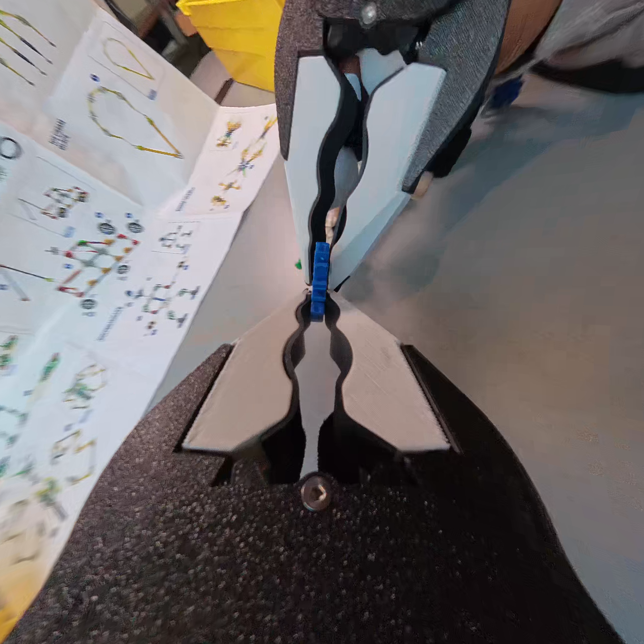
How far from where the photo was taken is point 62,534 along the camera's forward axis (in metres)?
0.212

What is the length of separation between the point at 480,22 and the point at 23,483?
449 millimetres

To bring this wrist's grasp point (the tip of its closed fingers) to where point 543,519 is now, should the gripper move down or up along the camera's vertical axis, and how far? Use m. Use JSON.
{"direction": "down", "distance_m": 0.053}

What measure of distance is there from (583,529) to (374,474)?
122mm

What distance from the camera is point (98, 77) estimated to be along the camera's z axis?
1.010 ft

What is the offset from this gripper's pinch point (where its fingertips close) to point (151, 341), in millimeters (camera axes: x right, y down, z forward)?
(-171, 34, 119)

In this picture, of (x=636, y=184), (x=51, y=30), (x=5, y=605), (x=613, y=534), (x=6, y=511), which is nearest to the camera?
(x=613, y=534)

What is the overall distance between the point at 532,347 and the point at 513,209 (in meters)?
0.094

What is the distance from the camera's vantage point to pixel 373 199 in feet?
0.400

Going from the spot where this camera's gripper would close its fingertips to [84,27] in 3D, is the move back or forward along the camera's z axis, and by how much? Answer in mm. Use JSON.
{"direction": "forward", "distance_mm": 145}

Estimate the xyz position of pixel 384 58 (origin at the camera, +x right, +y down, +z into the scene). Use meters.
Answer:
(0.027, -0.116, 0.119)

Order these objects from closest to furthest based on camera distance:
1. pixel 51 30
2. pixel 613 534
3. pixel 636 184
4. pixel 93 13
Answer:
1. pixel 613 534
2. pixel 636 184
3. pixel 51 30
4. pixel 93 13

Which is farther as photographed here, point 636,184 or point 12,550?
point 12,550

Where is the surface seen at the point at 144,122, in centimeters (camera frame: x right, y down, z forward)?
(-22.4, -25.2, 34.1)

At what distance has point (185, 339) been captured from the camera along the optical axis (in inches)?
9.97

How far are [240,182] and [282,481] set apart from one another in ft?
1.041

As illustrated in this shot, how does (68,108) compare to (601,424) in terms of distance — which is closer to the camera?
(601,424)

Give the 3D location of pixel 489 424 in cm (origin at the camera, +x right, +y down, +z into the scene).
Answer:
(4.3, 2.6, 7.0)

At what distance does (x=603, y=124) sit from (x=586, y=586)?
25.1 centimetres

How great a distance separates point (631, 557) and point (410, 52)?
0.211 meters

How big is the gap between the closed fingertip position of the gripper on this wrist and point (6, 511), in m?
0.357

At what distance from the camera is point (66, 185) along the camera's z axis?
29.9cm

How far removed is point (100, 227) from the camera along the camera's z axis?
332mm

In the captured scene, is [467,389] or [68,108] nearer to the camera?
[467,389]

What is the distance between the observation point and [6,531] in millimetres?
236

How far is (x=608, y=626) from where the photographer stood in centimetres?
4.1

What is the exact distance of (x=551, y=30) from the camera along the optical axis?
140 mm
